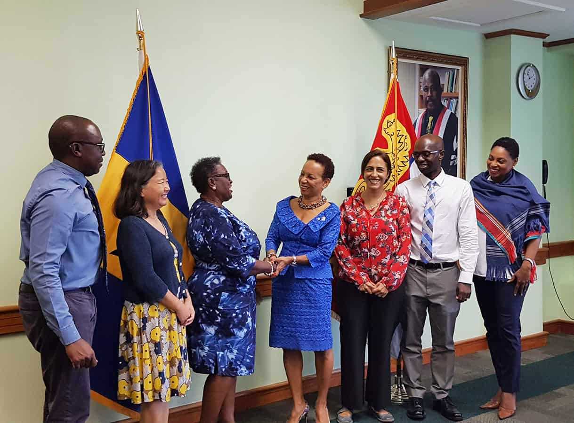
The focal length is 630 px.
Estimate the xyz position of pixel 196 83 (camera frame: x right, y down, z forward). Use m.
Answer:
(-0.50, -0.71, 3.47)

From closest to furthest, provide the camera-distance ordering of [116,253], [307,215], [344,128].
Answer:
1. [116,253]
2. [307,215]
3. [344,128]

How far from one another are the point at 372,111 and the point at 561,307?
2.75 meters

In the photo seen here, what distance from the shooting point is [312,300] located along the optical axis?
3289 mm

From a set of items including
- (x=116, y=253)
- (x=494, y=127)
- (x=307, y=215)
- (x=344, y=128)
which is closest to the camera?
(x=116, y=253)

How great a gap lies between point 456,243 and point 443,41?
1854 mm

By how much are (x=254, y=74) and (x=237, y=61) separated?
14 cm

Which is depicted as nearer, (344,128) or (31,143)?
(31,143)

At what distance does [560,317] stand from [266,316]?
3168mm

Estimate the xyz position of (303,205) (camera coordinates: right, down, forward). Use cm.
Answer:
(9, -3, 337)

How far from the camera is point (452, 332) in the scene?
3.58m

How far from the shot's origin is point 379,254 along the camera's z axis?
3400 mm

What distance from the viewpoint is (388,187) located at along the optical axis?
3.99m

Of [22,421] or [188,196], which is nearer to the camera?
[22,421]

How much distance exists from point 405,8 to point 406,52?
0.47m

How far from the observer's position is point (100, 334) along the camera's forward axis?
287 centimetres

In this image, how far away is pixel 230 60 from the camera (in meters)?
3.60

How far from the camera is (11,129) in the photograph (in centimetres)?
287

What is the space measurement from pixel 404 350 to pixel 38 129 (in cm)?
229

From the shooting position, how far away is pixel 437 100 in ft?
15.2

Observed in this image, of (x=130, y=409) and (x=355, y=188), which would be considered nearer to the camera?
(x=130, y=409)

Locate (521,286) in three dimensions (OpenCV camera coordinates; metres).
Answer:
(1.32, 0.42, 3.54)

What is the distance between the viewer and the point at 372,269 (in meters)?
3.42
